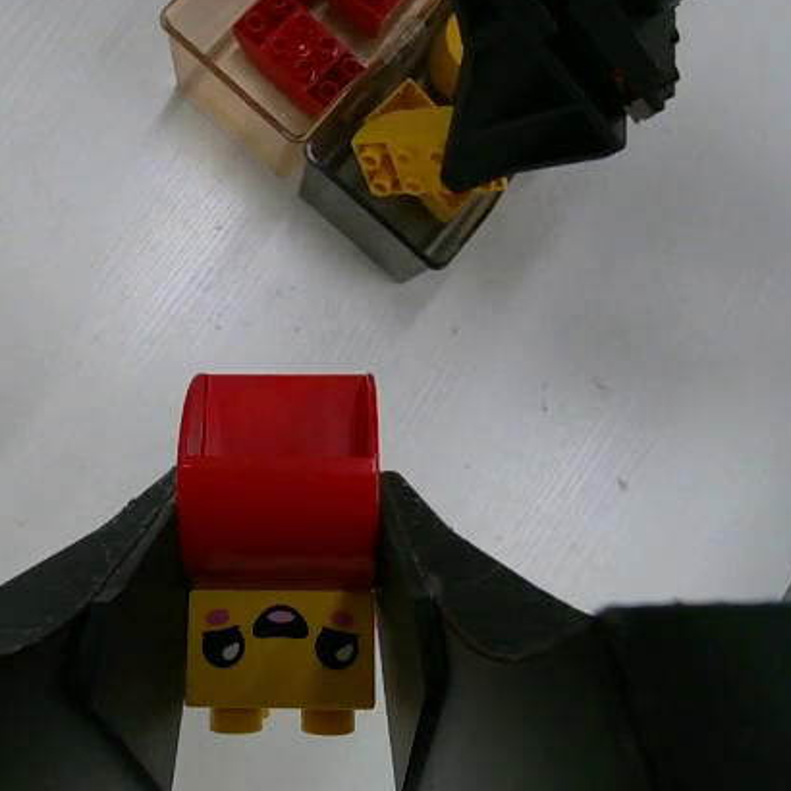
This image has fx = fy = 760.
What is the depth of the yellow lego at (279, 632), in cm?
12.4
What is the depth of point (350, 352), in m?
0.385
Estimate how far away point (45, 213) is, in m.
0.365
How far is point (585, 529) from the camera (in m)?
0.401
